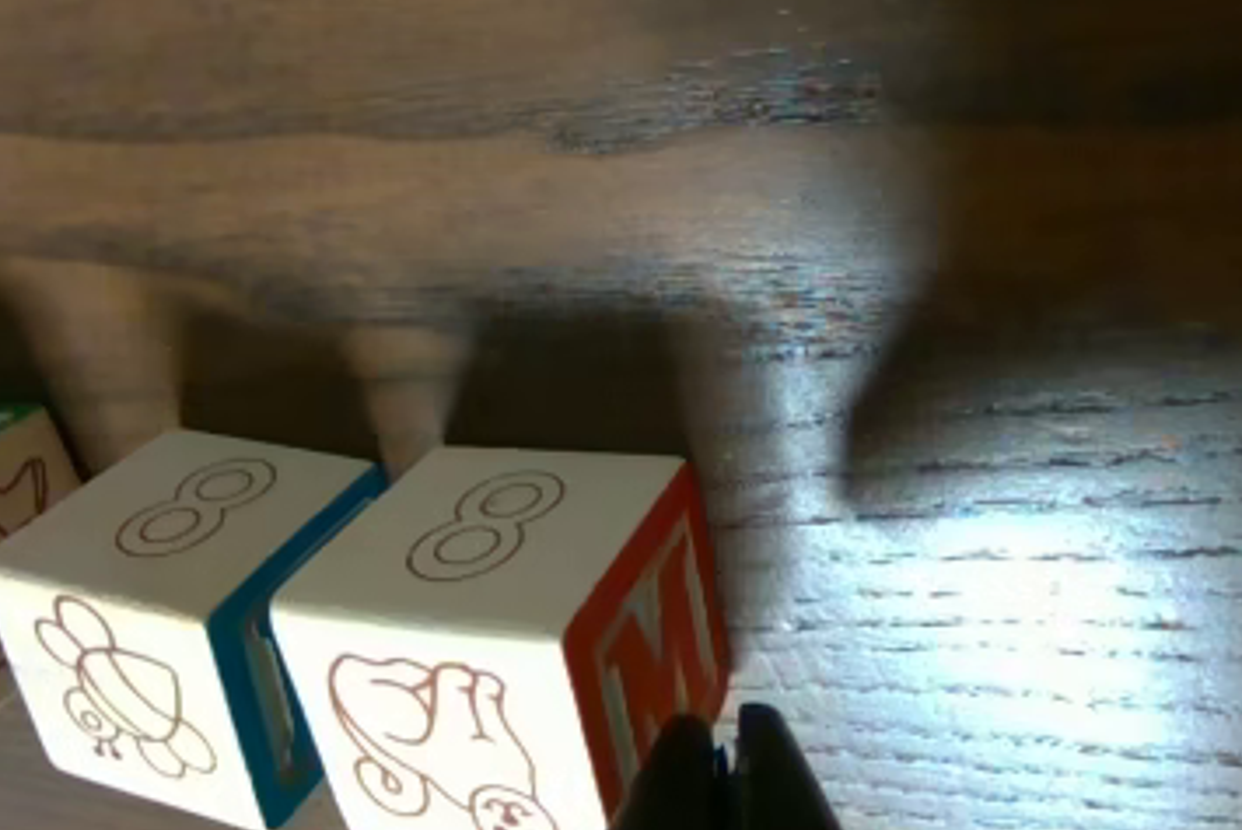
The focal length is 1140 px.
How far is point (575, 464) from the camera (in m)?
0.116
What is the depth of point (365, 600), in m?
0.098
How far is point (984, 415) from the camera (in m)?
0.101
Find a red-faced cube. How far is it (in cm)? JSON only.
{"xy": [498, 618], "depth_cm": 9.3}
